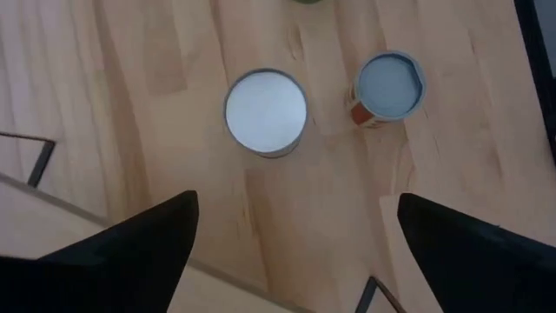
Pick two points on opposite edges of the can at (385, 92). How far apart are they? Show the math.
Physical size ≈ 6.3 cm
Opposite edges: (370, 60), (399, 119)
Size in the image = √((399 − 370)² + (119 − 60)²) = 66 px
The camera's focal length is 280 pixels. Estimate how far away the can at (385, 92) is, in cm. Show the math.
Distance = focal length × physical size / size in the image = 280 × 6.3 / 66 = 26.7 cm
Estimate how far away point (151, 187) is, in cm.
31.6
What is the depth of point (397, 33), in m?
0.317
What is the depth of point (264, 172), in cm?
31.4
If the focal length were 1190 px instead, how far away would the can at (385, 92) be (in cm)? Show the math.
Distance = focal length × physical size / size in the image = 1190 × 6.3 / 66 = 113.6 cm
